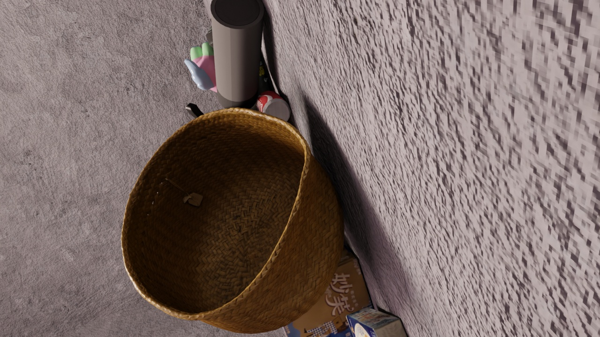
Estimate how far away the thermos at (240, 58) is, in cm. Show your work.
Edges: (237, 13), (235, 107)
True size across the view ≈ 20.2 cm
Size in the image = sqrt((237 - 235)^2 + (107 - 13)^2) = 94 px
Focal length ≈ 430 px
Depth = focal length * true size / size in the image = 430 * 20.2 / 94 = 92.4 cm
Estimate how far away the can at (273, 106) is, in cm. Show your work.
Edges: (257, 99), (290, 112)
True size across the view ≈ 7.0 cm
Size in the image = sqrt((290 - 257)^2 + (112 - 99)^2) = 35 px
Depth = focal length * true size / size in the image = 430 * 7.0 / 35 = 86.0 cm
